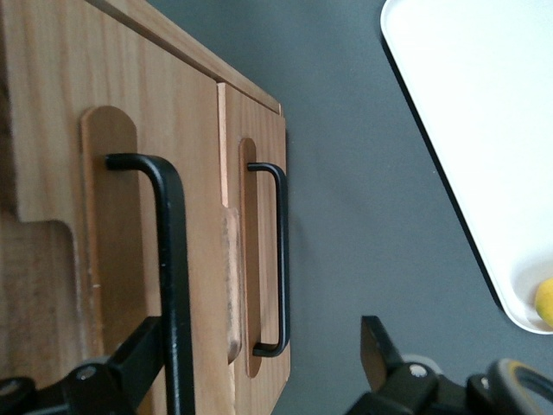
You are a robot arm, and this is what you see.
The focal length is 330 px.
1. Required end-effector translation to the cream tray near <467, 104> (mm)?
202 millimeters to the right, 136 millimeters up, 208 millimeters forward
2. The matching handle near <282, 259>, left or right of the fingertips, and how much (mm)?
10 millimeters to the right
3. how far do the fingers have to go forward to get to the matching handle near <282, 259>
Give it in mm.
Approx. 124 millimeters
